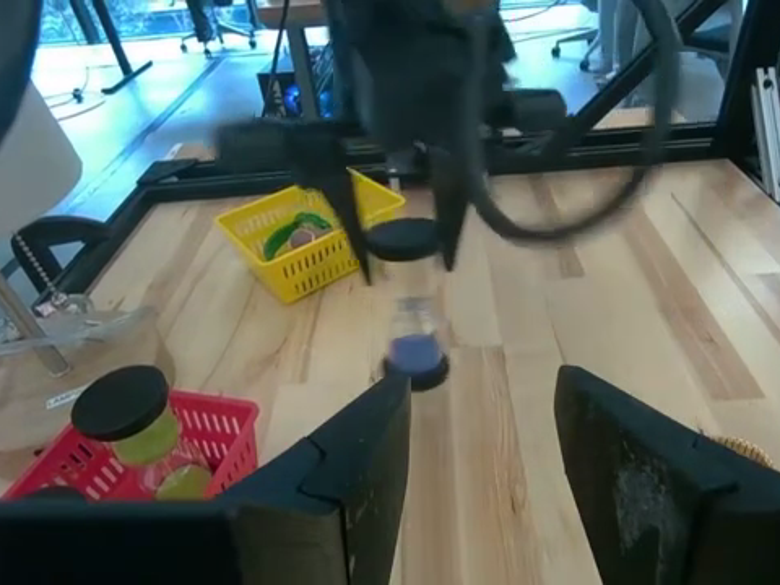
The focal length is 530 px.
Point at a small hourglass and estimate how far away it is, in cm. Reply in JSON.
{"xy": [402, 241], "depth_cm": 29.8}
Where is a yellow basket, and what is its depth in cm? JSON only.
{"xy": [319, 262], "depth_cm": 47.6}
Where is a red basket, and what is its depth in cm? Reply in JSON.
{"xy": [77, 463], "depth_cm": 31.6}
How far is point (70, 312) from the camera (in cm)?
43.3
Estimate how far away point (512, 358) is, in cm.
41.2
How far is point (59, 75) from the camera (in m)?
3.740
